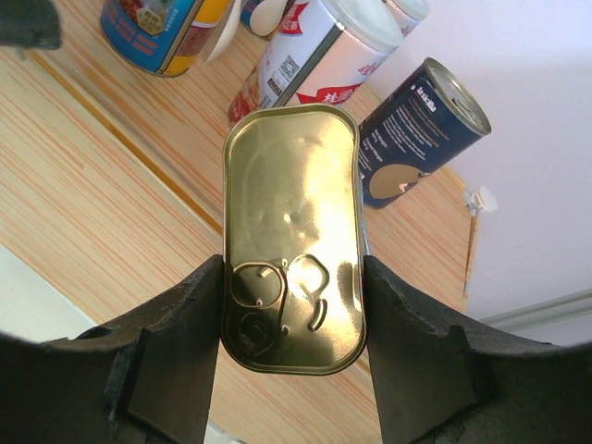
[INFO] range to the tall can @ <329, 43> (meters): 0.203
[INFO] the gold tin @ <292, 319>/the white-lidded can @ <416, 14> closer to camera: gold tin
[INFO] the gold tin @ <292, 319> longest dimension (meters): 0.096
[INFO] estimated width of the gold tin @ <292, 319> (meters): 0.051
